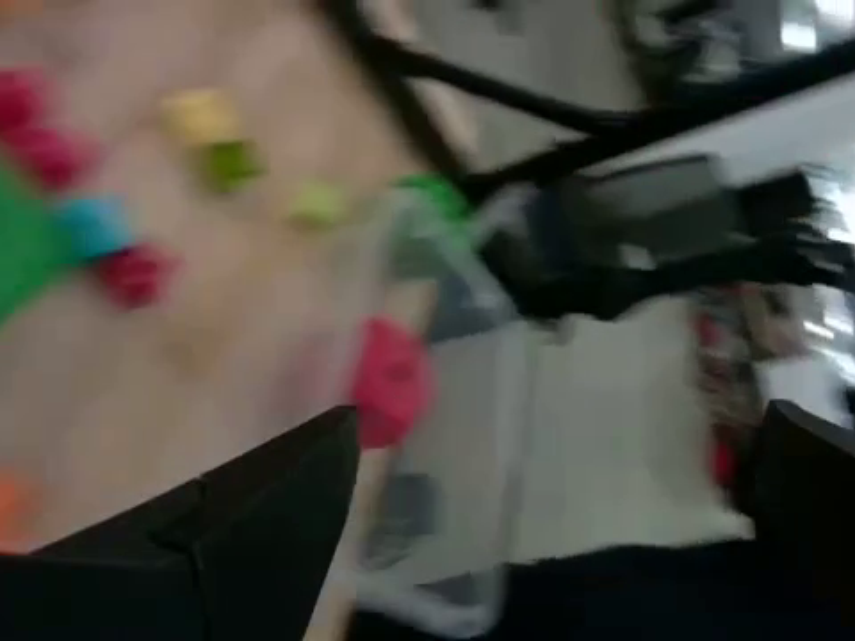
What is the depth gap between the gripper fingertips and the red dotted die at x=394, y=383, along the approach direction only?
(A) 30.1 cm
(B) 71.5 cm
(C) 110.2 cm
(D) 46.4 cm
(A)
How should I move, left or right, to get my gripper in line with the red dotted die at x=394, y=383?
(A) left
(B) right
(A)
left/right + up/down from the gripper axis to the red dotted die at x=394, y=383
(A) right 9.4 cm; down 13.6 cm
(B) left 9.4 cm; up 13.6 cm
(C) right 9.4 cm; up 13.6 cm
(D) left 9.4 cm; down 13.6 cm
(D)
